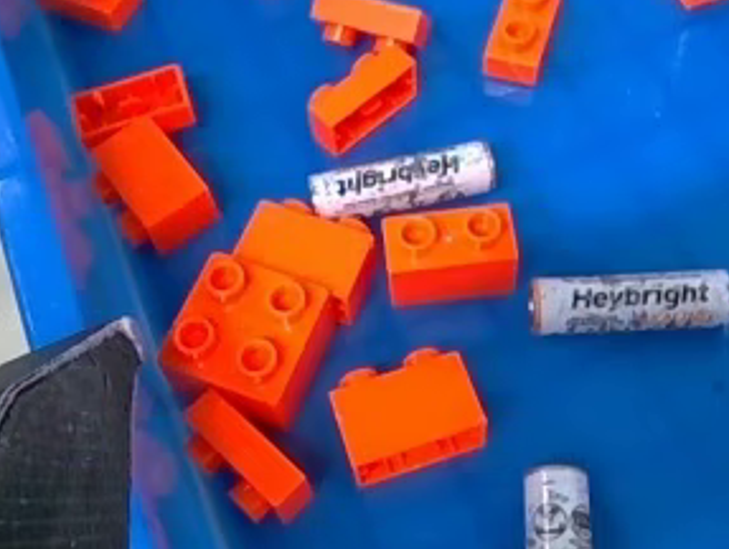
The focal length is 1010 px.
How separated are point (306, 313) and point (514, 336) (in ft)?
0.16

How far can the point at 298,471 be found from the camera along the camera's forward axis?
207mm

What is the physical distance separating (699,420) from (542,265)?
5.0cm

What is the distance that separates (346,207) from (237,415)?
0.06m

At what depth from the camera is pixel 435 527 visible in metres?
0.21

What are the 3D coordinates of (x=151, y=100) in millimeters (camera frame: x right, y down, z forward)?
(-56, -46, 262)

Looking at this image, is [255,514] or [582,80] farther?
[582,80]

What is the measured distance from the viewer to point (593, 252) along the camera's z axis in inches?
9.53

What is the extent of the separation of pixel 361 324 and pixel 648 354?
2.60 inches

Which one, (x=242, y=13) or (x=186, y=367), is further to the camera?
(x=242, y=13)

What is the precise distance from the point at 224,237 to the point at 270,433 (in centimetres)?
5.3

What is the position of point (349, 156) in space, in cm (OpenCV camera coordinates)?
(-0.4, -3.0, 25.6)

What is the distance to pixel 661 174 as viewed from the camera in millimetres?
252

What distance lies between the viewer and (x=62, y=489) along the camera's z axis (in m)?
0.08

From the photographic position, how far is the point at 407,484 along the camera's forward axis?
0.704ft

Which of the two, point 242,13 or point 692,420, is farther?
point 242,13

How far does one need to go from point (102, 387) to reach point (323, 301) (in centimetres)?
12.9

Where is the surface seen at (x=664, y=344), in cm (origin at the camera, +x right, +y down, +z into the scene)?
(6.9, 1.6, 23.0)

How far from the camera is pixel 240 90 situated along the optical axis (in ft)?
0.88

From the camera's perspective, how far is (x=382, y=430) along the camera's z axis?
208 mm

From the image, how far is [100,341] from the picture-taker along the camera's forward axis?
9.8cm
